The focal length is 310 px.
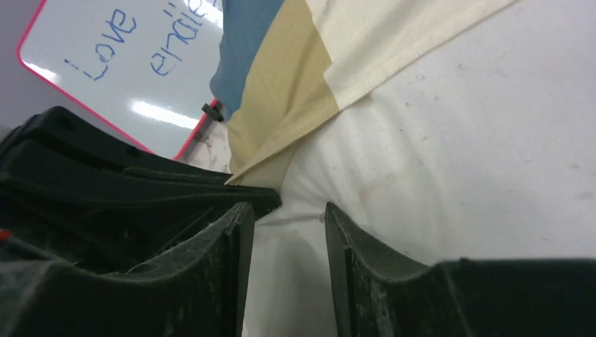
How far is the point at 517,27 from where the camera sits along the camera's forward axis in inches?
4.12

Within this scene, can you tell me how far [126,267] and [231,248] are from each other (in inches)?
3.75

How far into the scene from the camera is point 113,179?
0.143 meters

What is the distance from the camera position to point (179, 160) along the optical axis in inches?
20.34

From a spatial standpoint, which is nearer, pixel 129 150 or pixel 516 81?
pixel 516 81

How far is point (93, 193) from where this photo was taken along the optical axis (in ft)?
0.437

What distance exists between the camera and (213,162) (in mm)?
477

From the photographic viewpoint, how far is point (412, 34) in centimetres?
12.3

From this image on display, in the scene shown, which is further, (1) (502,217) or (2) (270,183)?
(2) (270,183)

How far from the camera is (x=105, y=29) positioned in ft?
1.529

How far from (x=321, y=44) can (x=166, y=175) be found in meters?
0.104

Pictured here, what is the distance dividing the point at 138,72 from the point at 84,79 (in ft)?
0.287

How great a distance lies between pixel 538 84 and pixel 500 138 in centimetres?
2.1

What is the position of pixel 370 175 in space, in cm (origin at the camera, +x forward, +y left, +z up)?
(12.5, -2.9, -0.2)

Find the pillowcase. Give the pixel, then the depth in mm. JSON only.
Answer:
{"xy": [282, 90], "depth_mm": 164}

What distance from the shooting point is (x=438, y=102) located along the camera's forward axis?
11.2 centimetres

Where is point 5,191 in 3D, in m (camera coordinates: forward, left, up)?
(0.119, 0.116, -0.008)

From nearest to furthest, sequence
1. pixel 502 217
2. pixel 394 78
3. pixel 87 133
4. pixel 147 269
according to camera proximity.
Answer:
pixel 147 269, pixel 502 217, pixel 394 78, pixel 87 133
